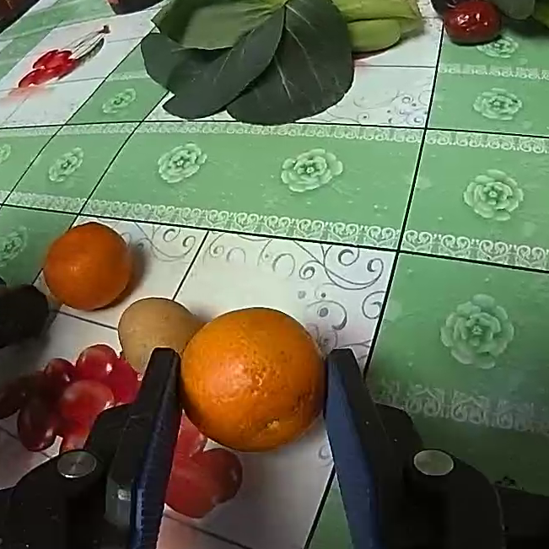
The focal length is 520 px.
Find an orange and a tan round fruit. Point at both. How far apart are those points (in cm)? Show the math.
Orange: at (250, 366), depth: about 10.7 cm
Tan round fruit: at (156, 320), depth: about 13.9 cm
Difference in the image plane: about 2.5 cm
Depth difference = 13.9 - 10.7 = 3.2 cm
Distance = sqrt(difference in the image plane^2 + depth difference^2) = sqrt(2.5^2 + 3.2^2) = 4.1 cm
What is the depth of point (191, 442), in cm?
13.5
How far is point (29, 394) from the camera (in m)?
0.162
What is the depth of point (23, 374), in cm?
16.9
